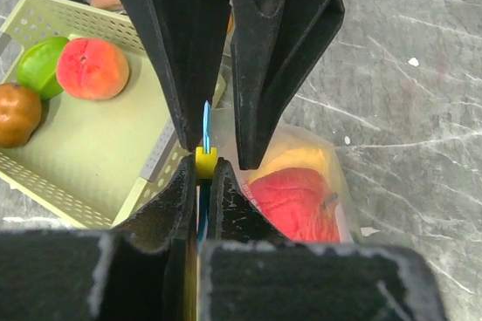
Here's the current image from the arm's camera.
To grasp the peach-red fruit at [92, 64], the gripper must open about 8.1 centimeters.
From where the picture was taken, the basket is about 45.1 centimeters away.
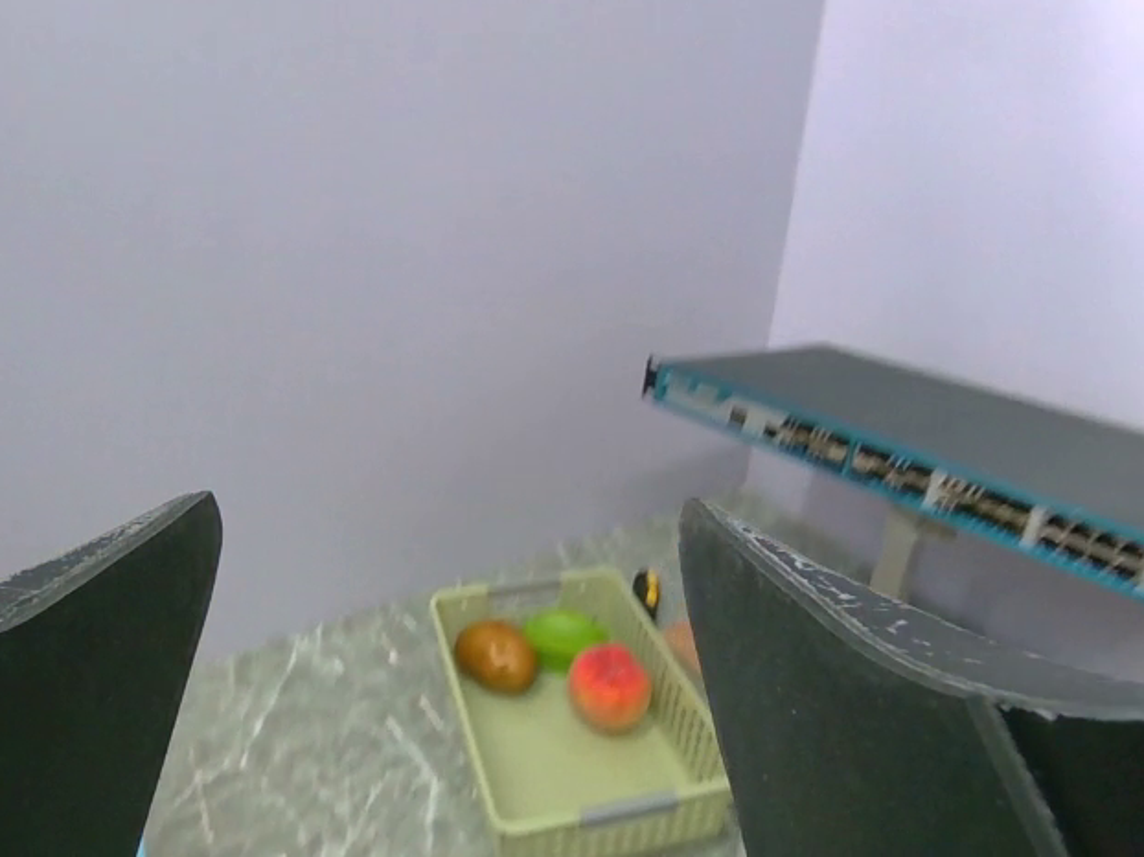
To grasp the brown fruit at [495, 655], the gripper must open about 8.7 centimeters.
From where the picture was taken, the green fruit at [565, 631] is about 82.7 centimeters away.
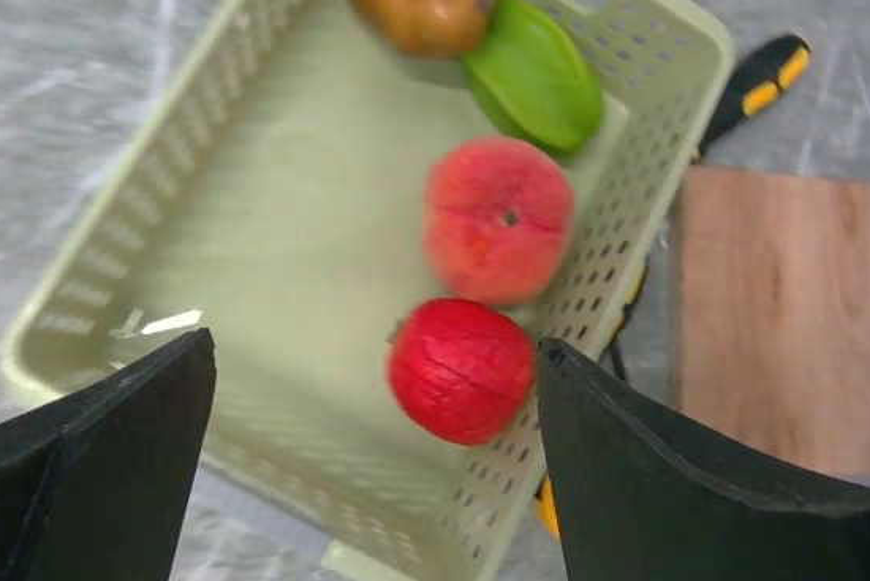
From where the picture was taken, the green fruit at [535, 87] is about 34.1 centimeters away.
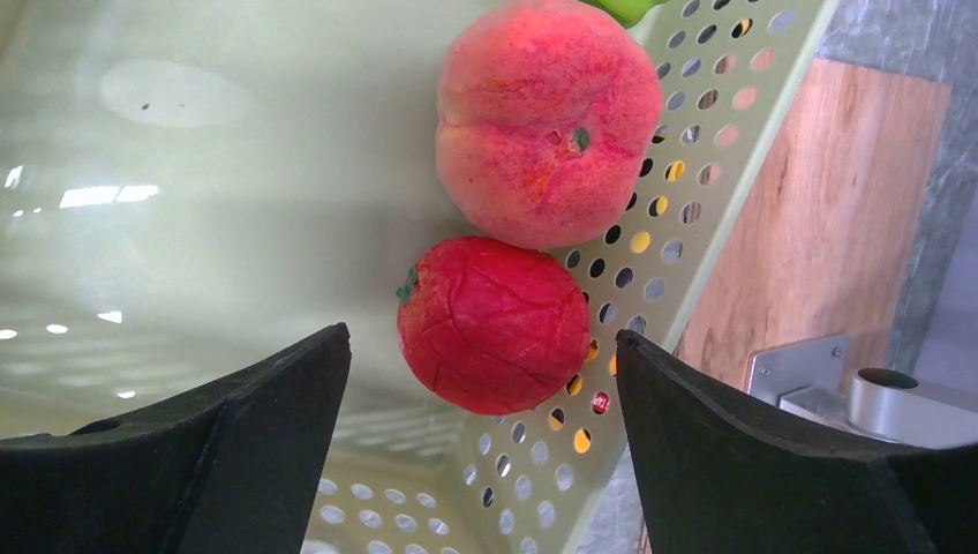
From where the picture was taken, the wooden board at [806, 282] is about 31.5 centimeters away.
